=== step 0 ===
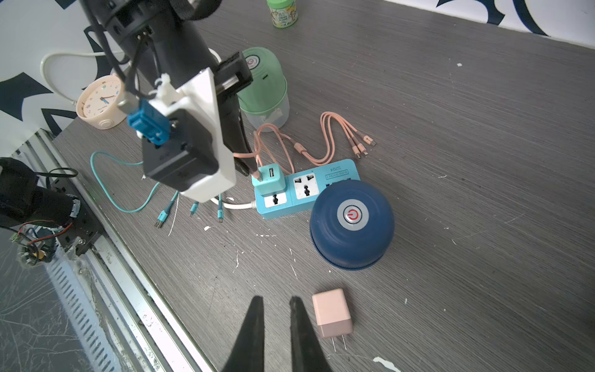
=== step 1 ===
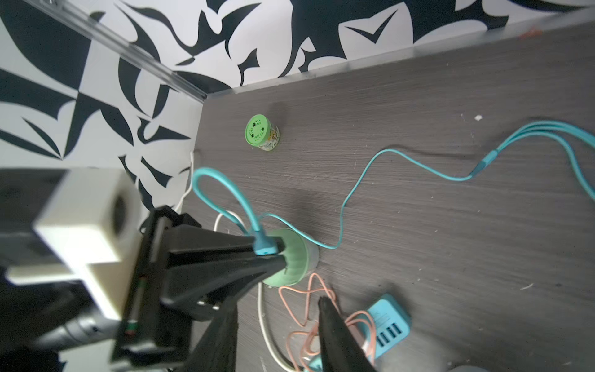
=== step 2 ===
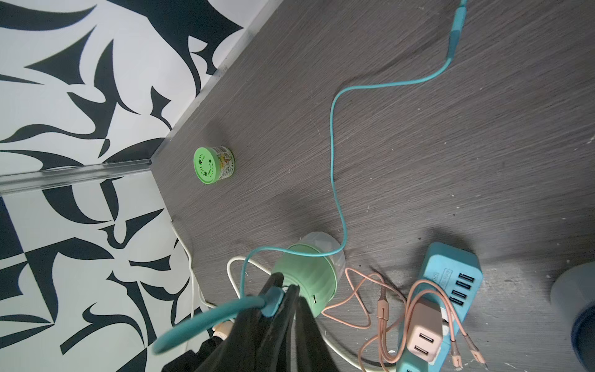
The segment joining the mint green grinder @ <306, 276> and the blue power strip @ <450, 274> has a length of 16 cm.
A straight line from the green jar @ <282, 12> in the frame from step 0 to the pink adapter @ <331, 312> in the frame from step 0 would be 55 cm long.
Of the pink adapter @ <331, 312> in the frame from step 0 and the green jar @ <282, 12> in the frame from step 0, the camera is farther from the green jar.
